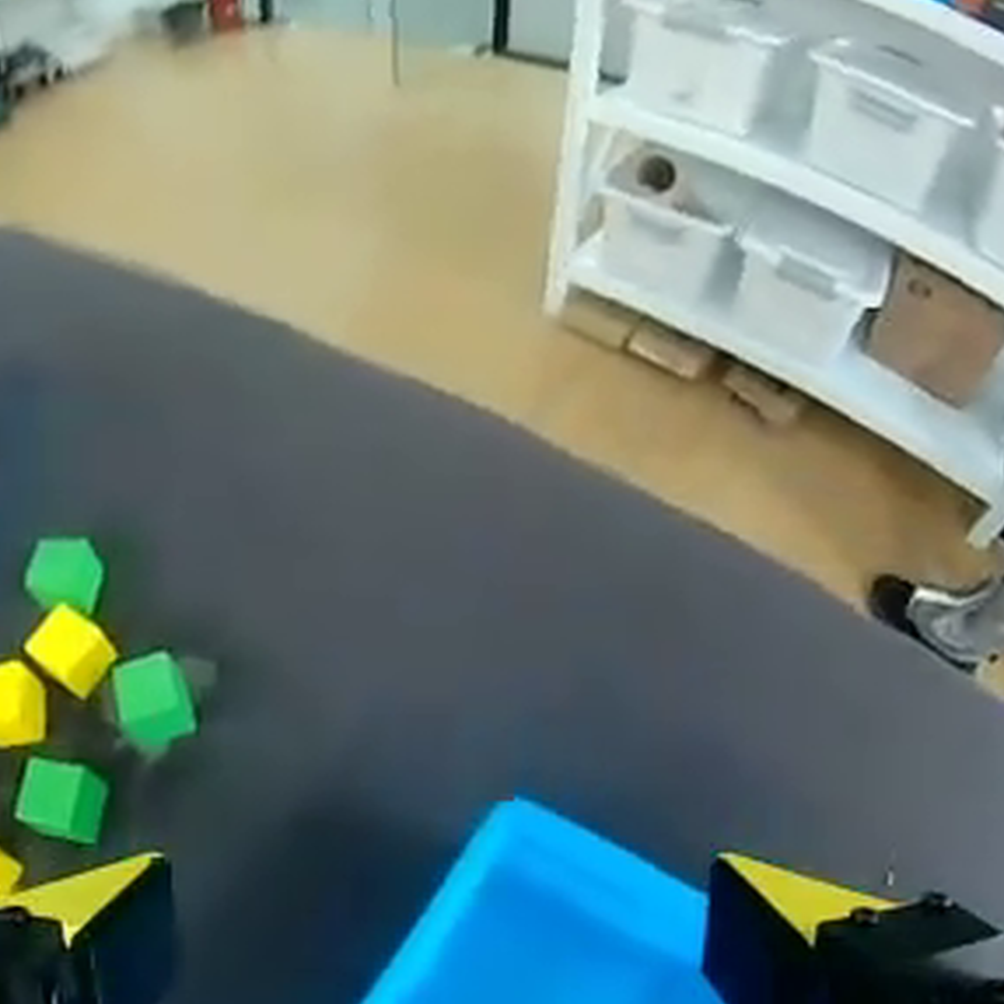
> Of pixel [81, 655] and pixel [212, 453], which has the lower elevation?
pixel [212, 453]
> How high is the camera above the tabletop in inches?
12.5 in
